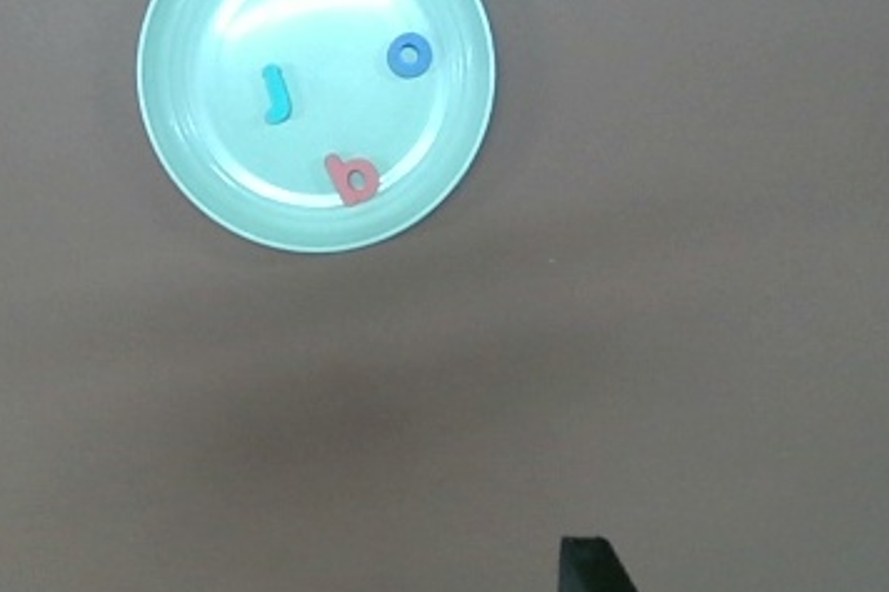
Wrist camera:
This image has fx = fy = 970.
Along the gripper's pointing direction, would the green plate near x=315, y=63 lie beyond a 30cm advance? True or false?
true
